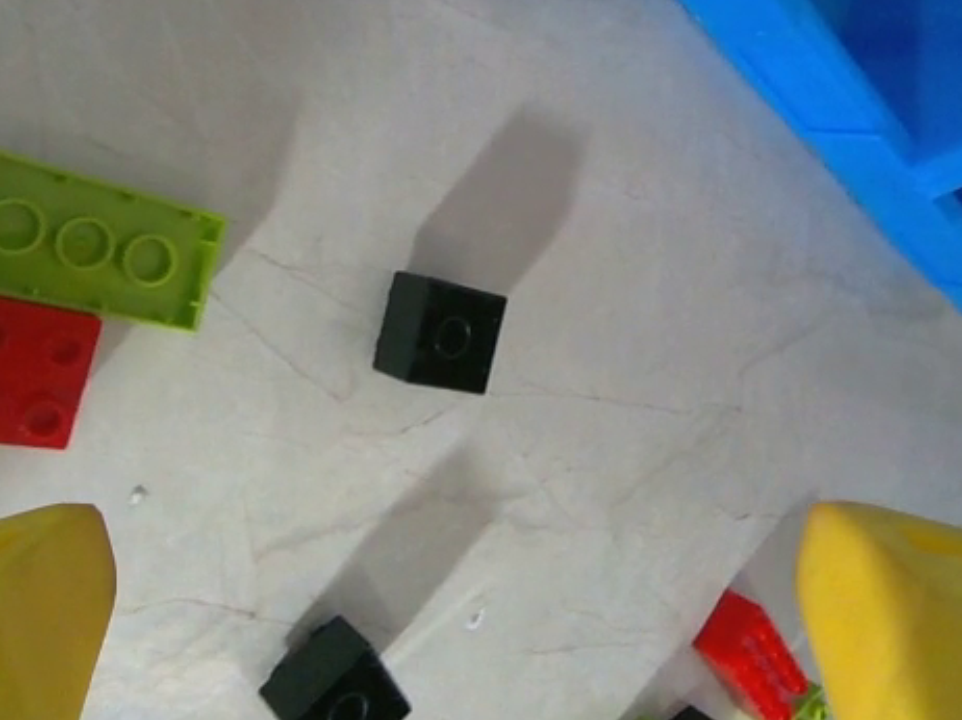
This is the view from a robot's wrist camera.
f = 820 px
**If my eyes are on the black cube near x=442, y=325 and I'm where the camera is, should I glance right or left to spot the lime-green brick near x=26, y=227?**
left

**Passing an item from the spot of the lime-green brick near x=26, y=227 to the spot of the black cube near x=442, y=325, which image direction does it move: right or left?**
right

